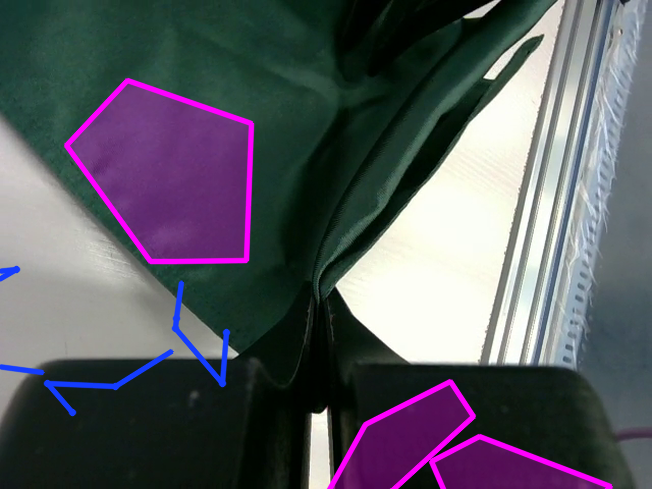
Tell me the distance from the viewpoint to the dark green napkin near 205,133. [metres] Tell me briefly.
Depth: 0.171 m.
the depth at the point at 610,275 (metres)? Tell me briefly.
The point at 610,275 sits about 0.396 m away.
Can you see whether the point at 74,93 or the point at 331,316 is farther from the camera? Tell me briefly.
The point at 74,93 lies farther out.
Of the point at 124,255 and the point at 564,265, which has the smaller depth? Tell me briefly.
The point at 124,255 is closer.
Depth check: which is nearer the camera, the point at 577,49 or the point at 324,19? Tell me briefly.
The nearer one is the point at 324,19.
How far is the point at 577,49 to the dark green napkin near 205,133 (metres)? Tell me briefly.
Roughly 0.349 m.
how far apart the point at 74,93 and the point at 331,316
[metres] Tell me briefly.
0.125 m or so.
